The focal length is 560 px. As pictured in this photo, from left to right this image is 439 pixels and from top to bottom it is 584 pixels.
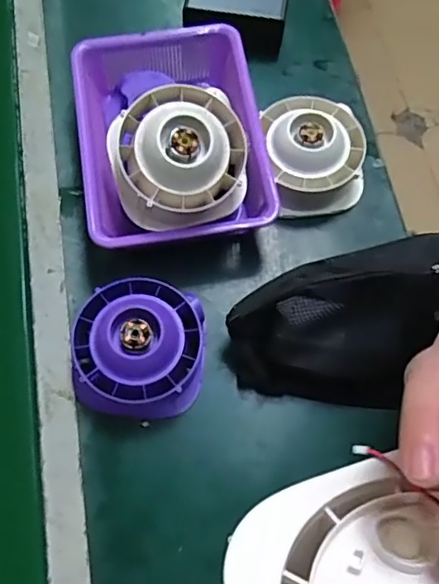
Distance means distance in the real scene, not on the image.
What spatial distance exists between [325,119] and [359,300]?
8.88 inches

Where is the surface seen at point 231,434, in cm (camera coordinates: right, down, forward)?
(1.2, 14.5, 56.9)

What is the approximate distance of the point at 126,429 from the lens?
0.56 metres

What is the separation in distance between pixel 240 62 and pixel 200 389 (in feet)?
1.27

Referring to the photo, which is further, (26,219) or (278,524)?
(26,219)

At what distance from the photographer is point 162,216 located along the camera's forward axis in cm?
57.7

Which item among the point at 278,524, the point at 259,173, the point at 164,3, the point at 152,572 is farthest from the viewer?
the point at 164,3

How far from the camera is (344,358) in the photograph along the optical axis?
55.4 cm

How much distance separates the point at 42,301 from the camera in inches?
24.08

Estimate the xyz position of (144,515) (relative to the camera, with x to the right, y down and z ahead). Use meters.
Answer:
(-0.074, 0.218, 0.538)

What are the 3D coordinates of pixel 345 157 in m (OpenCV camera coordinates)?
(0.140, -0.151, 0.642)

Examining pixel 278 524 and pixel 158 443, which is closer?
pixel 278 524

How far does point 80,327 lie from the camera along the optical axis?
556 millimetres

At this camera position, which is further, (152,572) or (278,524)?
(152,572)

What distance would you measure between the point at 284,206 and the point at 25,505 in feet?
1.43

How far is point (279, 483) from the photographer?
55.2cm

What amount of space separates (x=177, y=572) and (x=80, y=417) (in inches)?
6.91

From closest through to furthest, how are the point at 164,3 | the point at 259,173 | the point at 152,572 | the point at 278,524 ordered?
the point at 278,524, the point at 152,572, the point at 259,173, the point at 164,3

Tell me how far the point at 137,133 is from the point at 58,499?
0.37 m

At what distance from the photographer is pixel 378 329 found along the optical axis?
55.2 cm

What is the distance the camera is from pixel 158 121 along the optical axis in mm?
543

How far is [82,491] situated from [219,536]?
14.0 cm

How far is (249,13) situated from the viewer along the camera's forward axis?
705 mm
